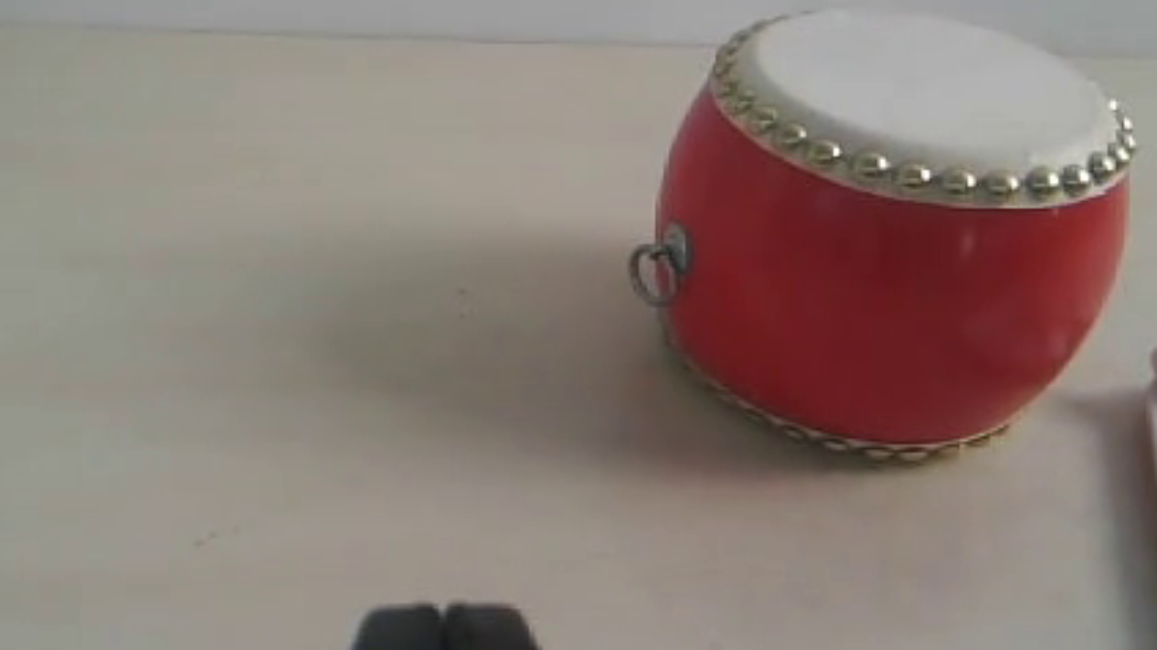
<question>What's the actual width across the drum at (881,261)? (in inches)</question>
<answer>~5.2 in.</answer>
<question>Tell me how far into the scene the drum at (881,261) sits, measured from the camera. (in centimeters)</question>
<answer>~37.3 cm.</answer>
